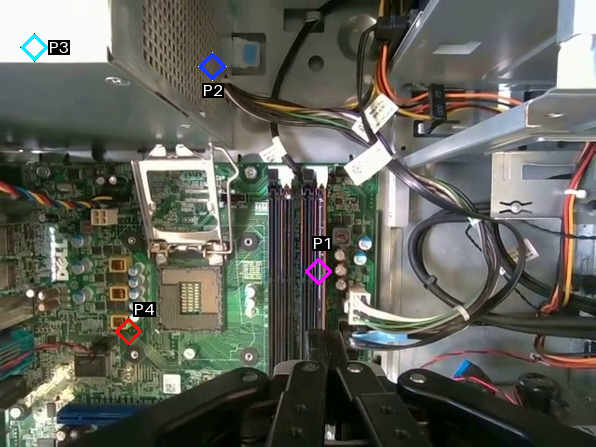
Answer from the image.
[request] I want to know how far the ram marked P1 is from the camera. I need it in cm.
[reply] roughly 22.0 cm
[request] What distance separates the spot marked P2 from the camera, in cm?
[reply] roughly 18.7 cm
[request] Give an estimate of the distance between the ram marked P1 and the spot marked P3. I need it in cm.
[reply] roughly 16.7 cm
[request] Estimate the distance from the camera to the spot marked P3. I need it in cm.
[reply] roughly 8.8 cm
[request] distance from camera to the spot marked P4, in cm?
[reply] roughly 24.0 cm
